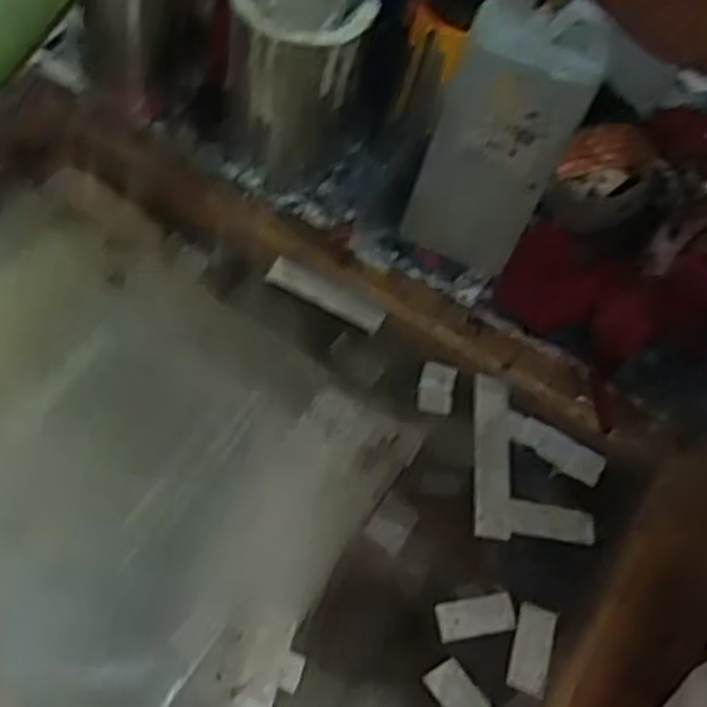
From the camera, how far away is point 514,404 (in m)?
0.72

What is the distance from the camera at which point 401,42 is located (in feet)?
2.59

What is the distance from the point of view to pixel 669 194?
0.84 metres

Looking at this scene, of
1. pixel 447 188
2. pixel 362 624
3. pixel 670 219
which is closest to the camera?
pixel 362 624

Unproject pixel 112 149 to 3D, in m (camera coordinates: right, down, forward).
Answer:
(-0.199, -0.165, 0.767)

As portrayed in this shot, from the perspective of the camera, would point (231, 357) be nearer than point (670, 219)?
Yes

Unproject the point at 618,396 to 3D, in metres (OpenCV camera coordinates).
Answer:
(0.205, 0.036, 0.736)

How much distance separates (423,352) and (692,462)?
0.22 meters

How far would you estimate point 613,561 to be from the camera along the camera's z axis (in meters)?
0.66

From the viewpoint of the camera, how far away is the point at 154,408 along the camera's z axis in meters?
0.67

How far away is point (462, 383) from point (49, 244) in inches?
13.06

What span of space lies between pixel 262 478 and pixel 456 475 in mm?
144

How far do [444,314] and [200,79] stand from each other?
328mm

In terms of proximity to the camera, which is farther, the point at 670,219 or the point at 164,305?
the point at 670,219

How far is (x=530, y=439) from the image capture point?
707 millimetres

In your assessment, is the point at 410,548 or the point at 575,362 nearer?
the point at 410,548

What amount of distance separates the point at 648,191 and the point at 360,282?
10.61 inches

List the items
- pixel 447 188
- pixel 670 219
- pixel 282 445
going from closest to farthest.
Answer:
pixel 282 445 → pixel 447 188 → pixel 670 219

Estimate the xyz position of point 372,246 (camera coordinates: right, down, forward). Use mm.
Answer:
(14, -85, 777)

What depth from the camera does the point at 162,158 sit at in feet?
2.58

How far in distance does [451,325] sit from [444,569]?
20.6 centimetres

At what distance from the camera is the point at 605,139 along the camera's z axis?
0.84m

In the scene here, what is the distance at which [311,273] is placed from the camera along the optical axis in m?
0.75
